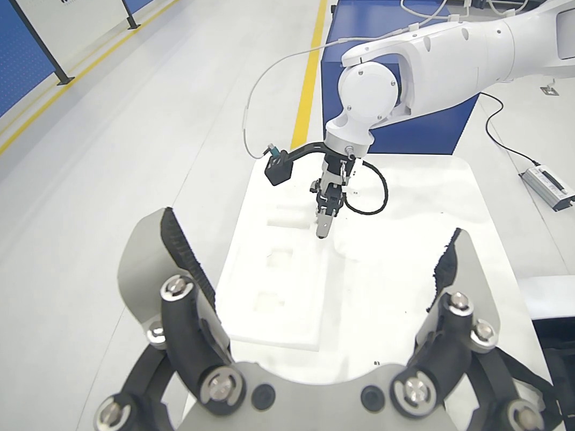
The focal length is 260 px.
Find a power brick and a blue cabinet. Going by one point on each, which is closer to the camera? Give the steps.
Power brick: at (550, 187), depth ≈ 132.6 cm
Blue cabinet: at (428, 128), depth ≈ 72.9 cm
Compare the depths: 72.9 < 132.6
Closer: blue cabinet
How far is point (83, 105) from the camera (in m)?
2.14
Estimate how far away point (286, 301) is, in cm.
46.1
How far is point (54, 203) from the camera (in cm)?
147.8
